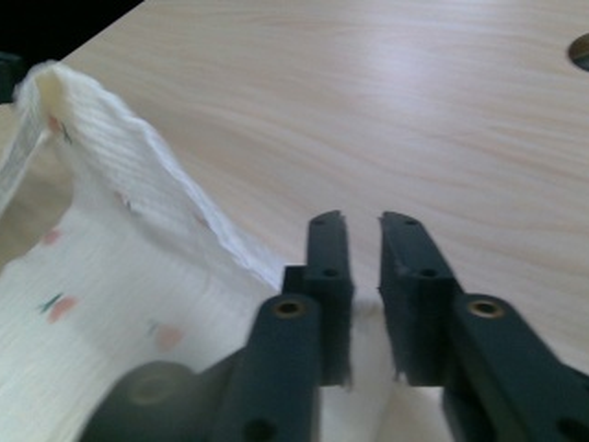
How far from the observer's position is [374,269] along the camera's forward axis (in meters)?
0.203

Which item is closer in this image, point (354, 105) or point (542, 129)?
point (542, 129)

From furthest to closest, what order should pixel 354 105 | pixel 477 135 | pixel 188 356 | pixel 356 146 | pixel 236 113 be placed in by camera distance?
pixel 236 113 → pixel 354 105 → pixel 356 146 → pixel 477 135 → pixel 188 356

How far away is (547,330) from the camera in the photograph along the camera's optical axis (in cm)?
15.9

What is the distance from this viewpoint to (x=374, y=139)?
0.258 meters

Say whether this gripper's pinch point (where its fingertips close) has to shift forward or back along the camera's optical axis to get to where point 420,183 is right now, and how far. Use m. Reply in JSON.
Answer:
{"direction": "forward", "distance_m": 0.114}

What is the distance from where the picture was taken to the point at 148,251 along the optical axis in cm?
26.1

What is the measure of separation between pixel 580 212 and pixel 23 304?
0.333 metres

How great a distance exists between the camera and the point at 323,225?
0.324 feet

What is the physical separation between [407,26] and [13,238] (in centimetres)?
35.3

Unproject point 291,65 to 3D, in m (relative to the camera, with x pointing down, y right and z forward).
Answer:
(-0.133, -0.002, 0.341)

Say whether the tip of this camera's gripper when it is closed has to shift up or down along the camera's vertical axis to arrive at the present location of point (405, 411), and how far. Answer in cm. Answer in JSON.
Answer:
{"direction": "down", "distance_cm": 7.0}

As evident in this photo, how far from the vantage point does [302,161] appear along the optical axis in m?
0.268

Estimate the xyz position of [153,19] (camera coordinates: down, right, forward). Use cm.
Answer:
(-24.8, -17.2, 50.3)

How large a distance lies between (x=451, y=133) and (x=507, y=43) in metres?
0.097

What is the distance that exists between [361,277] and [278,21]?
0.302 metres

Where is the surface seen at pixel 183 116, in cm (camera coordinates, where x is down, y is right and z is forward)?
(-8.8, -9.4, 34.7)

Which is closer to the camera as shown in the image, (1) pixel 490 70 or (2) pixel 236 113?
(1) pixel 490 70

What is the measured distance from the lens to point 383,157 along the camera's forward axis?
0.806 ft

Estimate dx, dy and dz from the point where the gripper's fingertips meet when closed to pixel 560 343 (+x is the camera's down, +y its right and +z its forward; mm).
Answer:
(42, 91, 43)

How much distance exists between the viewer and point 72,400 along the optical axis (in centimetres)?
21.6

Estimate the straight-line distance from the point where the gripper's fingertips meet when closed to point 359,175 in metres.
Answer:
0.139

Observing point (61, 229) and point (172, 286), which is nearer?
point (172, 286)

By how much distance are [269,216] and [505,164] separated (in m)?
0.140

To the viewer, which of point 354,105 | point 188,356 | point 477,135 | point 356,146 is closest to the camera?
point 188,356

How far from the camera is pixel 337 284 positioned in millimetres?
75

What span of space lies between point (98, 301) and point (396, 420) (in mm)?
189
